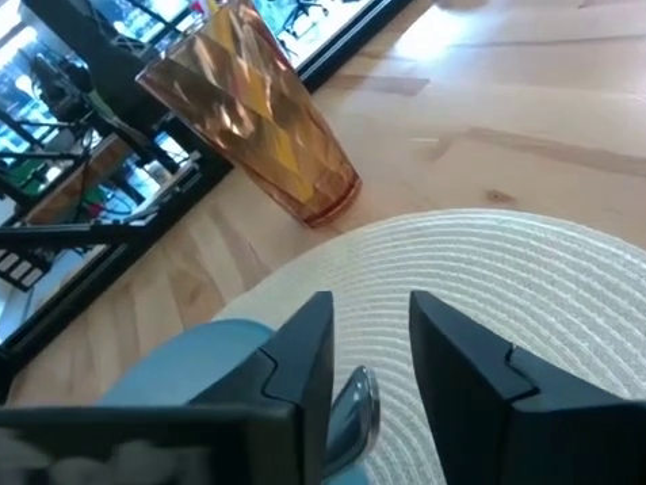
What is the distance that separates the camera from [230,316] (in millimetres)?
332

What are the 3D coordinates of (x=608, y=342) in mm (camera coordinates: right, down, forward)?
(108, 37, 161)

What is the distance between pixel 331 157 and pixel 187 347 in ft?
0.557

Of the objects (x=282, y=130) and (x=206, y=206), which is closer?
(x=282, y=130)

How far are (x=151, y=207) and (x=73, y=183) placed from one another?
105.3 cm

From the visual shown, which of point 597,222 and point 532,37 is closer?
point 597,222

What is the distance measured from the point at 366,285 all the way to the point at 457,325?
0.596ft

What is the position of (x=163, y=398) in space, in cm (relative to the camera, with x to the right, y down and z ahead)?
(-8.0, 7.8, 22.4)

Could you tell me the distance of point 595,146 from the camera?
22.9cm

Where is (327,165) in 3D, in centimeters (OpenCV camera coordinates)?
(0.3, -5.6, 32.1)

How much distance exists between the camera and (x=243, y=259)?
383mm

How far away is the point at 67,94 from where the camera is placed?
1490 millimetres

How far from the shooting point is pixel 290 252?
34.3 centimetres

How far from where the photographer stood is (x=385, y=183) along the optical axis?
0.328m

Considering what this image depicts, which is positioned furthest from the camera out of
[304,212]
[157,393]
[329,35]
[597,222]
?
[329,35]

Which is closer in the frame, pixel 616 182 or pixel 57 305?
pixel 616 182

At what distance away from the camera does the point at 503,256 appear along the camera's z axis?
0.216 m

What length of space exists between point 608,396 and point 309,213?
11.19 inches

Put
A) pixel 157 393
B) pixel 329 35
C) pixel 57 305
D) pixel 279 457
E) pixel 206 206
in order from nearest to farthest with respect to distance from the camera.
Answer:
pixel 279 457 < pixel 157 393 < pixel 206 206 < pixel 57 305 < pixel 329 35

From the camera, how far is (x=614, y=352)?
0.518ft

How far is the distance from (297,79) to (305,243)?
4.64 inches

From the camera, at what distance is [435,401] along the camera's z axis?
3.44 inches

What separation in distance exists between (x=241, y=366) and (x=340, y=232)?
254 mm
